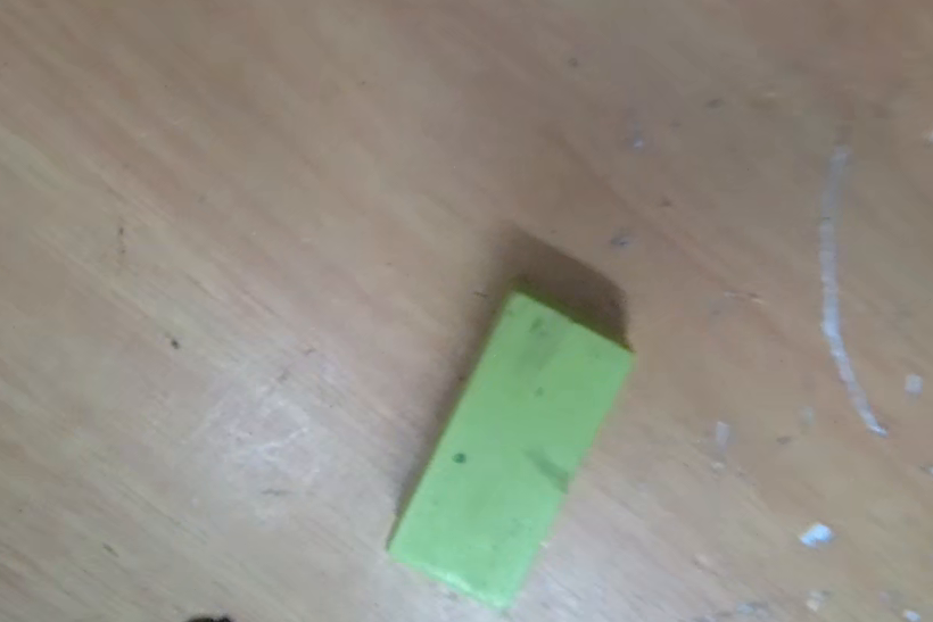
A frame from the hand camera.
- the small green block seen at (550,371) physical width: 0.029 metres
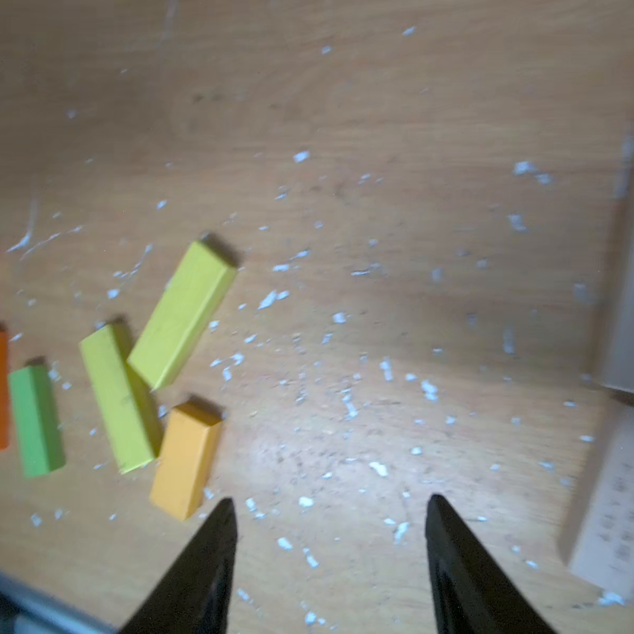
- the yellow-orange block seen at (195,426) physical width: 0.032 metres
